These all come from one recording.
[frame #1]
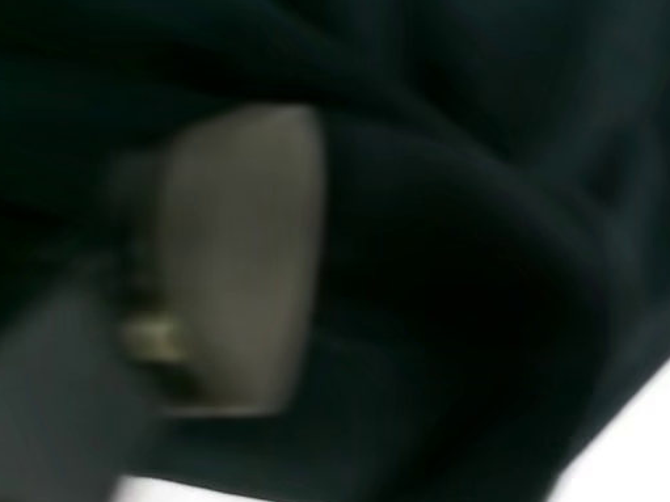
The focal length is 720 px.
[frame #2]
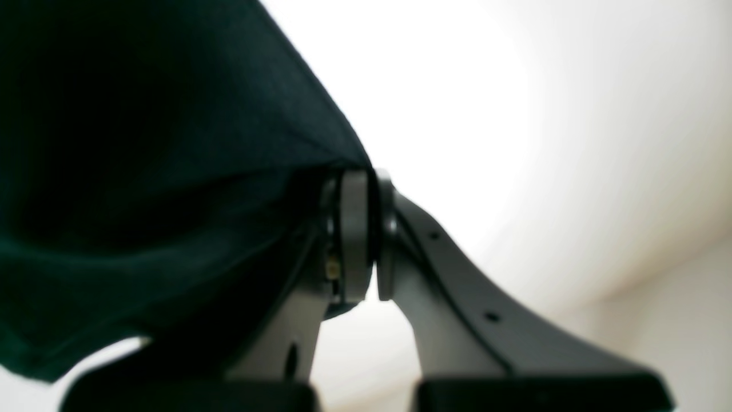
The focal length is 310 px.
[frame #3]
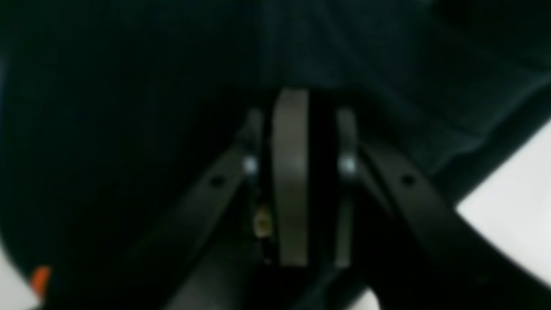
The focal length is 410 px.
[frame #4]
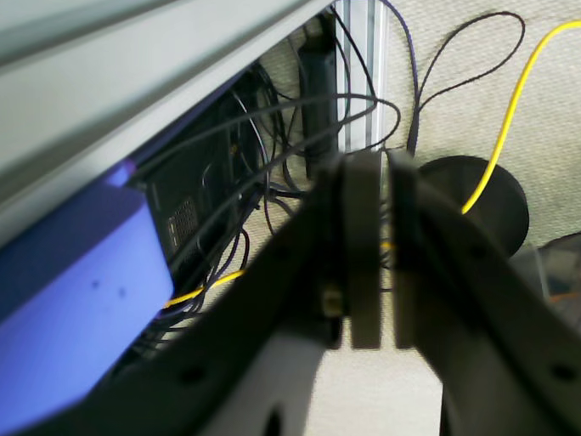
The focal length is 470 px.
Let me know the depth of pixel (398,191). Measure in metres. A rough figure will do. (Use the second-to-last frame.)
0.08 m
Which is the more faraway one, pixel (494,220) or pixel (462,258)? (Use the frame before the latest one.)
pixel (494,220)
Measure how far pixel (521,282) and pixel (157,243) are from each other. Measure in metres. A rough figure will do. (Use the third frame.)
0.06 m
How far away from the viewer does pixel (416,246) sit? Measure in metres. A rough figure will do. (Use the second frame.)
0.08 m
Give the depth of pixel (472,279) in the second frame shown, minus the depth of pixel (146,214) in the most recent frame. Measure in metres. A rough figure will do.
-0.09 m
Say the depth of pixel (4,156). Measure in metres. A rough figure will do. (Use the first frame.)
0.13 m
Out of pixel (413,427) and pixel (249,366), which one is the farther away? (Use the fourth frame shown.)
pixel (413,427)
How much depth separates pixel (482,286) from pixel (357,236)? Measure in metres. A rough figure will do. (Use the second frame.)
0.03 m
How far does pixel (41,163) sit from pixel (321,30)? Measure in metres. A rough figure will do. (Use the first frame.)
0.05 m
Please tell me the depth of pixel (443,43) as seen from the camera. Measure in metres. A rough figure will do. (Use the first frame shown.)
0.13 m
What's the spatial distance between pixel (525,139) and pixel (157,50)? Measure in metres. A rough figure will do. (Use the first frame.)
0.07 m
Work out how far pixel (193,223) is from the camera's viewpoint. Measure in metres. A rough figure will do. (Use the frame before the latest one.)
0.07 m
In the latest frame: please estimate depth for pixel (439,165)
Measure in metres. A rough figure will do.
0.67 m
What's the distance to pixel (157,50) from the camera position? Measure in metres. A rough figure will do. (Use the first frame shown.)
0.13 m
